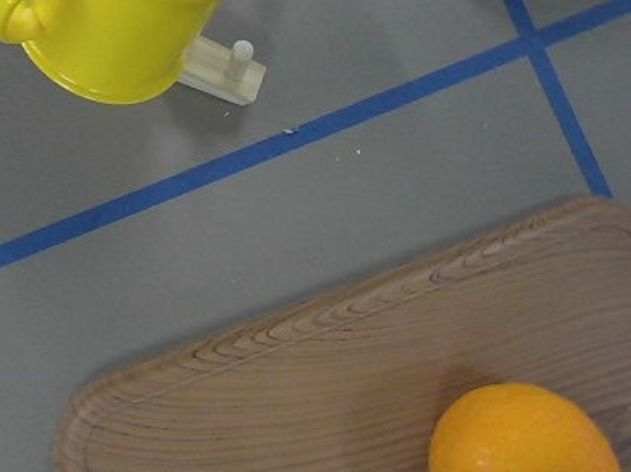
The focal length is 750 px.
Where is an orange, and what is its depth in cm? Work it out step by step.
Location: (521, 464)
Endpoints: (429, 458), (615, 458)
Apparent size = 615 − 429 = 186 px
Physical size ≈ 7.2 cm
Depth = focal length × physical size ÷ apparent size = 750 × 7.2 ÷ 186 = 29.0 cm
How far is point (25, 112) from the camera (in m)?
0.357
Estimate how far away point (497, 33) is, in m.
0.387
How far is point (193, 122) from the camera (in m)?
0.365
